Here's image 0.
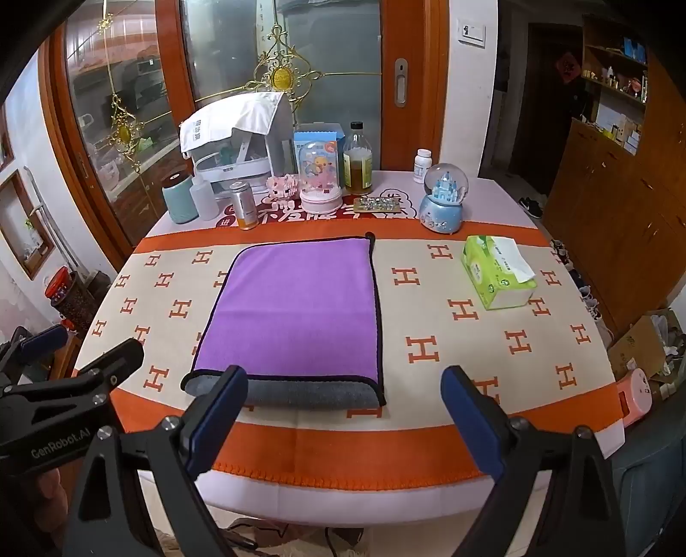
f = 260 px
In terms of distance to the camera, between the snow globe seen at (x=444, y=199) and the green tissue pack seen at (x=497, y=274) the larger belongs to the snow globe.
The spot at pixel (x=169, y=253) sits 22.1 in from the camera.
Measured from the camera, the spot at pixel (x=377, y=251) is 20.4 in away.
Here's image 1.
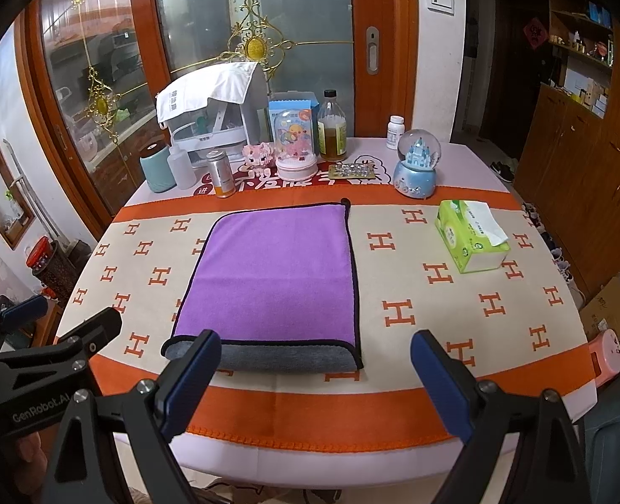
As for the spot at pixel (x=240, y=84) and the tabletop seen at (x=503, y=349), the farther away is the spot at pixel (x=240, y=84).
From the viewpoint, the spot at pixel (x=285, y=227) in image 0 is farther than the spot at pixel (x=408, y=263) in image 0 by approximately 3.7 in.
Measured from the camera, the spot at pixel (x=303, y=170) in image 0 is 22.9 in away.
